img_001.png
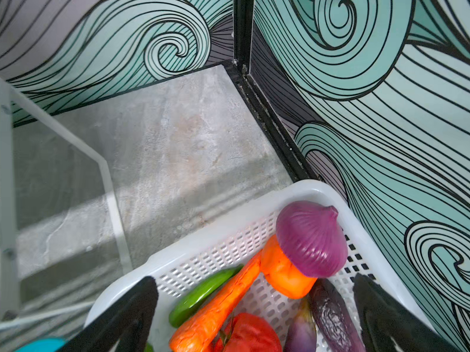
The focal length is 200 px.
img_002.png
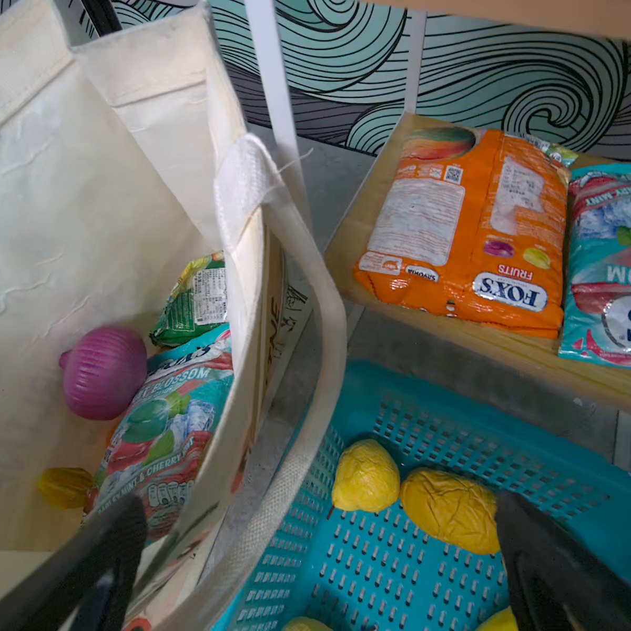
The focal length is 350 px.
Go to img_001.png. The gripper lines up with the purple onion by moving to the right.
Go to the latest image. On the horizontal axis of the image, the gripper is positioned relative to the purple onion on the right.
